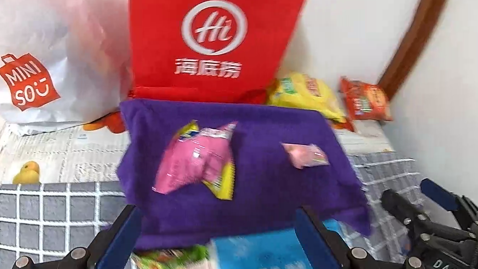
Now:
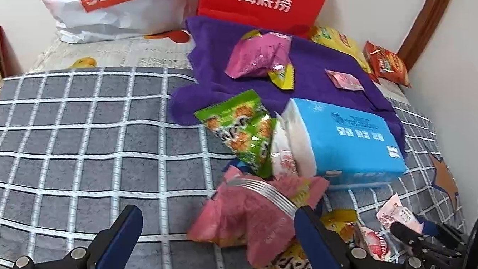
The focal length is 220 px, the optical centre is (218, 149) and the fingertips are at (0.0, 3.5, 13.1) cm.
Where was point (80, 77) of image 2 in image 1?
[25, 197]
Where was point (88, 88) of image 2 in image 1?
[33, 210]
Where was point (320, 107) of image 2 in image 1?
[244, 250]
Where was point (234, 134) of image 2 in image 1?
out of view
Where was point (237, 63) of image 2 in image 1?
[167, 175]
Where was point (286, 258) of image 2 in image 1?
out of view
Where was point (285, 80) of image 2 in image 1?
[221, 189]
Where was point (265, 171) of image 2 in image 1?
out of view
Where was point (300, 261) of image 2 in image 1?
out of view
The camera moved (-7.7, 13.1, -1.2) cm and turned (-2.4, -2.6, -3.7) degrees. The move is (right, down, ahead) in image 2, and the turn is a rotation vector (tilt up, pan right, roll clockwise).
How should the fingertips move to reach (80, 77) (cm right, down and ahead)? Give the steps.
Match in image 1: (25, 197)
Lens distortion: too large to triangulate
Estimated depth ≈ 23.2 cm
Right of the camera ≈ -17.7 cm
Down from the camera ≈ -9.3 cm
From the fingertips = (right, down, depth) - fingertips = (-17.7, -9.3, 23.2) - (0.0, 3.5, 13.1) = (-17.7, -12.8, 10.1) cm
Between the fingers? no
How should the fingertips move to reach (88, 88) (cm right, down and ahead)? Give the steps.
Match in image 1: (33, 210)
Lens distortion: too large to triangulate
Estimated depth ≈ 22.9 cm
Right of the camera ≈ -16.0 cm
Down from the camera ≈ -7.5 cm
From the fingertips = (right, down, depth) - fingertips = (-16.0, -7.5, 22.9) - (0.0, 3.5, 13.1) = (-16.0, -11.0, 9.8) cm
Between the fingers? no
